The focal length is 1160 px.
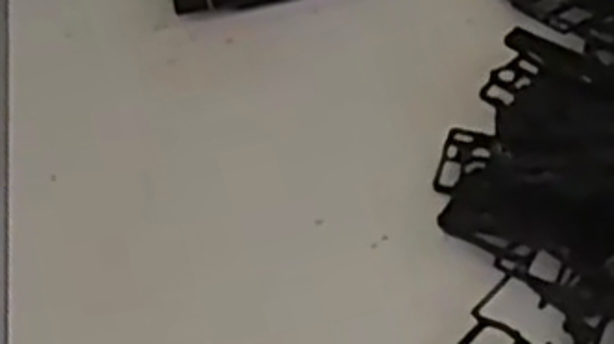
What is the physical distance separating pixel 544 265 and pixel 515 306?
0.028m

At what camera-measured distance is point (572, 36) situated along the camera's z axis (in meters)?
0.620

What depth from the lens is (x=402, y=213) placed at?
1.775 ft

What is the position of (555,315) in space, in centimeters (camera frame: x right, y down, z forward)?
(10.3, 5.9, 48.3)

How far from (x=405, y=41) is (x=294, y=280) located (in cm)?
16.7

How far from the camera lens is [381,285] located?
1.750 feet

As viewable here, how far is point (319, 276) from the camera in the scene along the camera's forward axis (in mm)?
543

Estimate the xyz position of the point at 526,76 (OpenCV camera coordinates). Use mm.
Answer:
(113, -49, 596)

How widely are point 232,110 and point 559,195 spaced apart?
176mm

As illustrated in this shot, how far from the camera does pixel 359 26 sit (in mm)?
660

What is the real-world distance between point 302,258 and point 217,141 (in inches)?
3.26

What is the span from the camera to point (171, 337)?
55.0 cm

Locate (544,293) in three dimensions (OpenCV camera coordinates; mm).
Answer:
(100, 51, 492)

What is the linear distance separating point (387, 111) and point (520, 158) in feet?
0.246

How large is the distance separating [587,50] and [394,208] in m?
0.152

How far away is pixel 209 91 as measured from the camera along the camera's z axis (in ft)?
1.998

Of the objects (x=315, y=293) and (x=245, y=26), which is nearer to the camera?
(x=315, y=293)

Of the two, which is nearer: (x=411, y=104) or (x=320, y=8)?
(x=411, y=104)

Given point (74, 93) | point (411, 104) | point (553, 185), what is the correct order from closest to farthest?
1. point (553, 185)
2. point (411, 104)
3. point (74, 93)

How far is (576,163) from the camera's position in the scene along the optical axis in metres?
0.509

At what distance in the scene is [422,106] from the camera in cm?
58.4

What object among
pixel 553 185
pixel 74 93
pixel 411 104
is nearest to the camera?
pixel 553 185

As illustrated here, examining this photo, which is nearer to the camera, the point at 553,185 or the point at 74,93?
the point at 553,185
